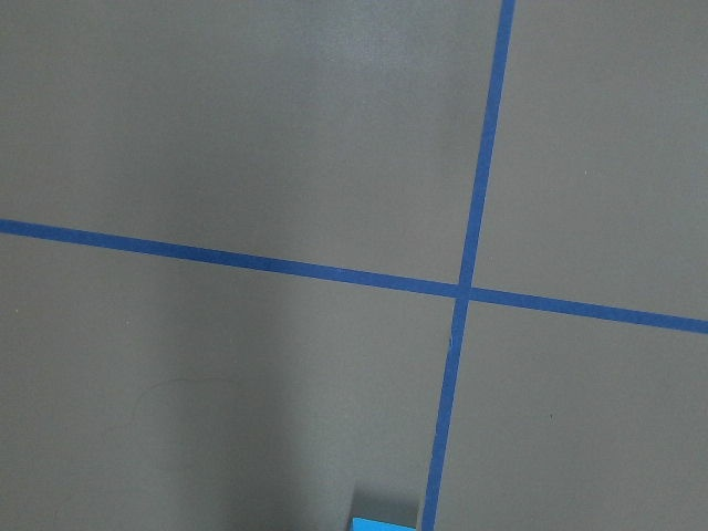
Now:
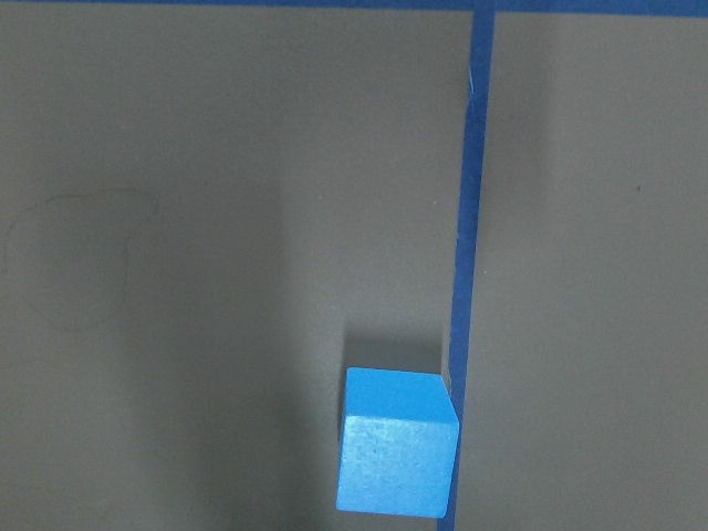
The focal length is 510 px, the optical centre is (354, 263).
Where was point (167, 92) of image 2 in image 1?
[262, 323]
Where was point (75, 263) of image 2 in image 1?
[179, 424]
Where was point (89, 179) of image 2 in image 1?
[200, 370]
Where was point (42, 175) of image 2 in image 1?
[170, 364]
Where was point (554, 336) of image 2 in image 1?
[495, 509]
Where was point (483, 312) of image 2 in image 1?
[448, 487]
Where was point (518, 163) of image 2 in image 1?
[477, 391]
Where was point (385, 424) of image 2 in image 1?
out of view
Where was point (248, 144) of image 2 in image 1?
[307, 360]
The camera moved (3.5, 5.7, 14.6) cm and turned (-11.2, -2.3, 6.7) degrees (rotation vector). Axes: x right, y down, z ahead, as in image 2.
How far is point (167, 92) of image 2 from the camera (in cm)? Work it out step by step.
In image 1: (262, 323)
Lens distortion: small
Corrected for the turn = (262, 323) rotated by (11.2, 2.3, -6.7) degrees = (285, 232)
Disparity in y = 232 - 92 = 140 px
Pixels from centre = 232 - 263 = -31 px
Depth = (focal length * move down - pixels from centre * move ahead) / disparity = (510 * 5.7 - (-31) * 14.6) / 140 = (2907 - (-452.6)) / 140 = 3359.6 / 140 = 24.0 cm
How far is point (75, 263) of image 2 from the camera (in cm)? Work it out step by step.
In image 1: (179, 424)
Lens distortion: small
Corrected for the turn = (179, 424) rotated by (11.2, 2.3, -6.7) degrees = (222, 335)
Disparity in x = 222 - 75 = 147 px
Pixels from centre = 222 - 354 = -132 px
Depth = (focal length * move right - pixels from centre * move ahead) / disparity = (510 * 3.5 - (-132) * 14.6) / 147 = (1785 - (-1927.2)) / 147 = 3712.2 / 147 = 25.3 cm
